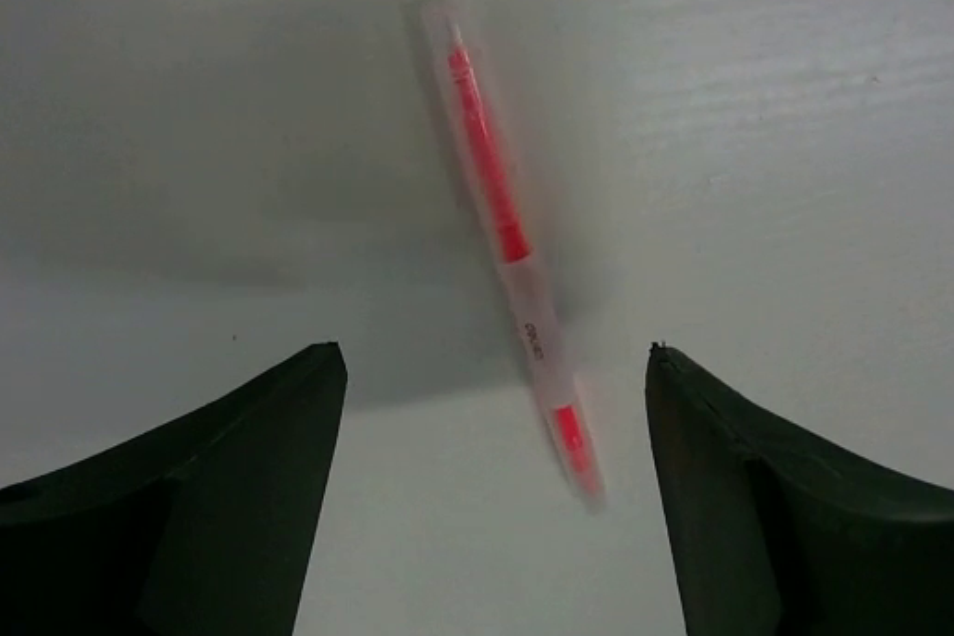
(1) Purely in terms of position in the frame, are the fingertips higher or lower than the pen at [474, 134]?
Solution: Lower.
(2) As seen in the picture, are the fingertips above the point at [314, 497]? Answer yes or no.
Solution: Yes.
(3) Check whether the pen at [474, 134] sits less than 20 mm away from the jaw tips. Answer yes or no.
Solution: No.
